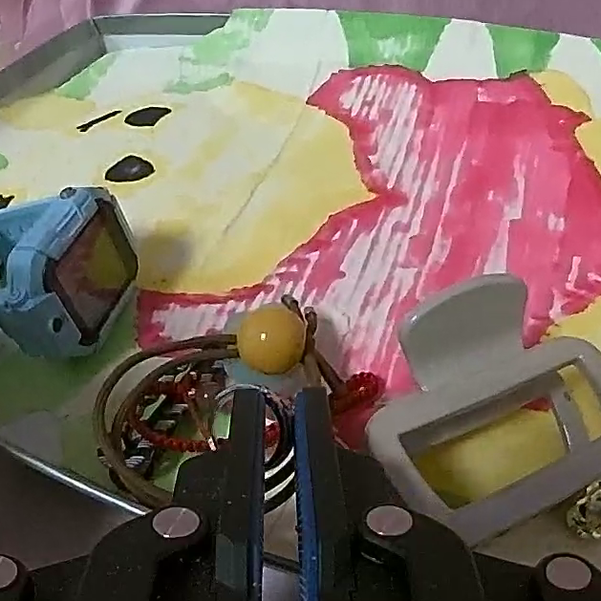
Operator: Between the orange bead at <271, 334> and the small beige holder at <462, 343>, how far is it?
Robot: 5 centimeters
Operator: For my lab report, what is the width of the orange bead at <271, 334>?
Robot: 2 centimeters
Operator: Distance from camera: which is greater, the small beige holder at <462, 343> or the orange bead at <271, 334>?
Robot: the orange bead
